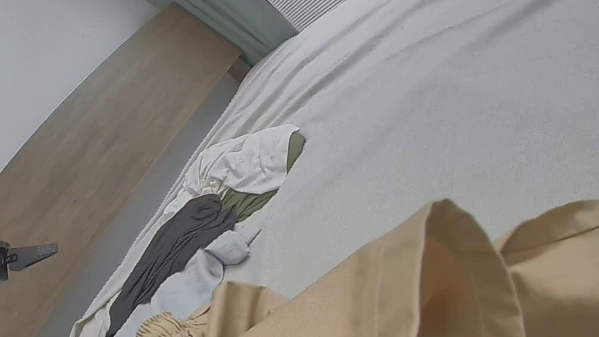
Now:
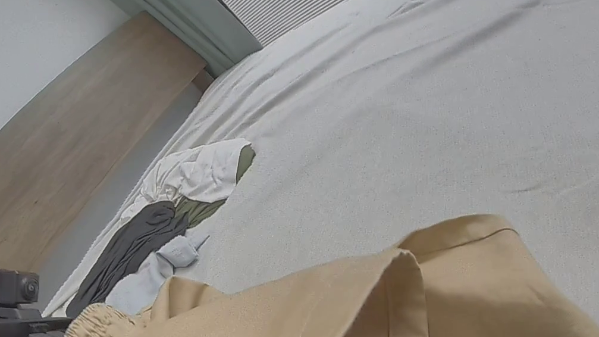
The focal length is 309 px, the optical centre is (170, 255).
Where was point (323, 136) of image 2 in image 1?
[382, 116]
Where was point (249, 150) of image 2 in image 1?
[299, 137]
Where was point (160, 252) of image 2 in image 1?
[208, 249]
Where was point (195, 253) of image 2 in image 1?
[247, 249]
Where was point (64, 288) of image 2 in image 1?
[107, 287]
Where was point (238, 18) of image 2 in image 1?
[271, 4]
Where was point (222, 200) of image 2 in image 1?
[273, 191]
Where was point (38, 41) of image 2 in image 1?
[69, 40]
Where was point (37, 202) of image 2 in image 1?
[77, 201]
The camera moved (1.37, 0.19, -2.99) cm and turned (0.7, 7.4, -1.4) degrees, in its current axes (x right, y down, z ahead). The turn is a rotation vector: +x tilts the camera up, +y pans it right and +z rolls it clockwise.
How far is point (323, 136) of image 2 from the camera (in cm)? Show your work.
Match in image 1: (382, 116)
Lens distortion: too large to triangulate
Depth ≈ 37.7 cm
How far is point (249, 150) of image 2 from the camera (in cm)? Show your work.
Match in image 1: (299, 137)
Lens distortion: too large to triangulate
Depth ≈ 51.8 cm
